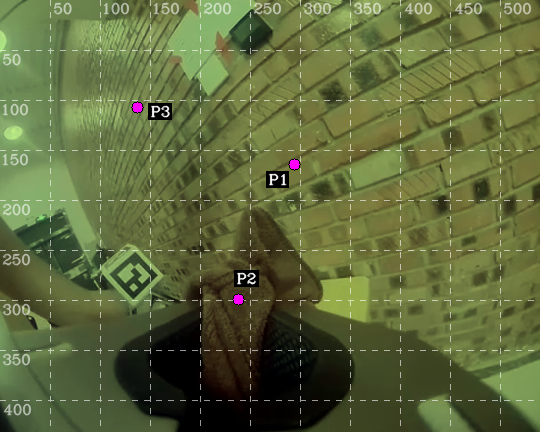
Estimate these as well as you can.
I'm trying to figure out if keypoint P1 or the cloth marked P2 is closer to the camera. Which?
The cloth marked P2.
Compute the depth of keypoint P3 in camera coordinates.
58.2 cm.
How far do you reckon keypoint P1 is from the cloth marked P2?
38.5 cm.
